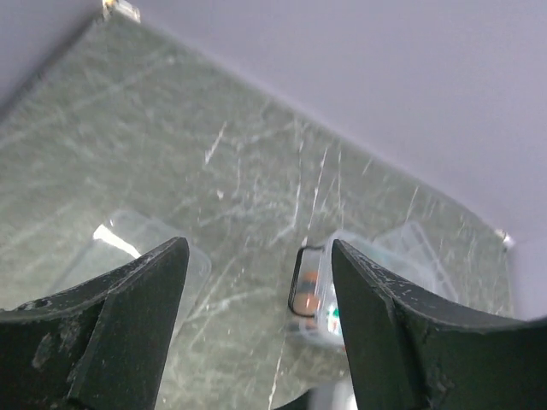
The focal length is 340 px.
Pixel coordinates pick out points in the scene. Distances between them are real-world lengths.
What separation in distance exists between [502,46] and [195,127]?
21.06 inches

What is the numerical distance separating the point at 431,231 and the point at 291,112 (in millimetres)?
437

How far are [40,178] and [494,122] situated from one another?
0.804 m

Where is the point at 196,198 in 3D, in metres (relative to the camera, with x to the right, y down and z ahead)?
(-0.128, -0.014, 0.559)

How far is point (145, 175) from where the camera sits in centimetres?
53.5

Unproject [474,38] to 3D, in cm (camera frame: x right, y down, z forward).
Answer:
(33.1, -27.8, 54.2)

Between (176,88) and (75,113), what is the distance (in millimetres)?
183

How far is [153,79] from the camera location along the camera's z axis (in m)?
0.611

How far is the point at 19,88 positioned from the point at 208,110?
0.295 metres

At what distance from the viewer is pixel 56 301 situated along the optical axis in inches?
3.15

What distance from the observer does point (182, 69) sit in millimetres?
651

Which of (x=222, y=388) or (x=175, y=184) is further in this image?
(x=175, y=184)

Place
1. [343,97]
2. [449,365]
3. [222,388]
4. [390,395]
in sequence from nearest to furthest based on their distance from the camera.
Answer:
1. [449,365]
2. [390,395]
3. [222,388]
4. [343,97]

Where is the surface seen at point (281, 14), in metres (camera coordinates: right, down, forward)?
(0.016, -0.343, 0.591)

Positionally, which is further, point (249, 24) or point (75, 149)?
point (249, 24)

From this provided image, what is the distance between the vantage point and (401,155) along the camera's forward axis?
80.2 cm

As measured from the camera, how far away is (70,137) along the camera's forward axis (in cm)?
50.5

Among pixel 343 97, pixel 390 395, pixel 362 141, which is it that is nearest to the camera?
pixel 390 395

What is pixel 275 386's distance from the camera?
0.500m

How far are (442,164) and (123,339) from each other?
0.841m

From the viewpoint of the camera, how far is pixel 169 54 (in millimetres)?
652

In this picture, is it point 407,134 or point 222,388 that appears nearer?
point 222,388

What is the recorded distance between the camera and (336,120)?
0.764 meters
